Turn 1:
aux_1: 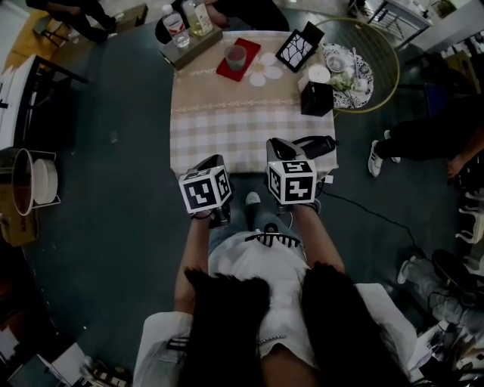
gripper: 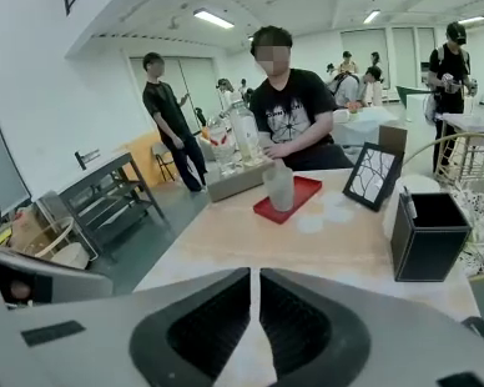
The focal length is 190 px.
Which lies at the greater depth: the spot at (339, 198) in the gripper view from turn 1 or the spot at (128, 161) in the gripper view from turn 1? the spot at (128, 161) in the gripper view from turn 1
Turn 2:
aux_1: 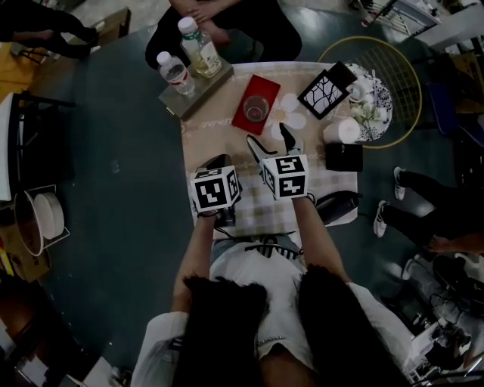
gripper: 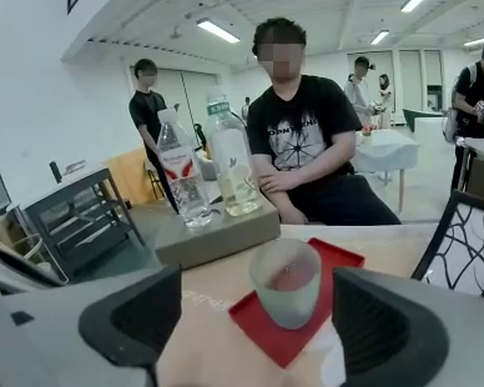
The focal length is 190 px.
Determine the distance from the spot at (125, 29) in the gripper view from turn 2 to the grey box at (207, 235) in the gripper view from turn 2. 348.6 centimetres
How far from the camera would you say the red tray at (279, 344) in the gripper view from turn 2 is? 19.5 centimetres
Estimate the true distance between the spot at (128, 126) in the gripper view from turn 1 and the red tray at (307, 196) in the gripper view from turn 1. 344.1 centimetres
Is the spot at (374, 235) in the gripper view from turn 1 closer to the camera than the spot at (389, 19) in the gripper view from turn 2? yep
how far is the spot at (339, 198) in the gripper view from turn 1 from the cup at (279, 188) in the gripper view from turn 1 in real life 16.8 centimetres
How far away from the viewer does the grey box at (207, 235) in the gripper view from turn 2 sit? 33.6 centimetres
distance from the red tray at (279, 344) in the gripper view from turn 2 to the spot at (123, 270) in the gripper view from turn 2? 158.3 centimetres
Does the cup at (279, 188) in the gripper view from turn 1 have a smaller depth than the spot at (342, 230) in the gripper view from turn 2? nope
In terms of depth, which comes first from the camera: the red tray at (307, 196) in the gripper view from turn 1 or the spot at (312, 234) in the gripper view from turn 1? the spot at (312, 234) in the gripper view from turn 1
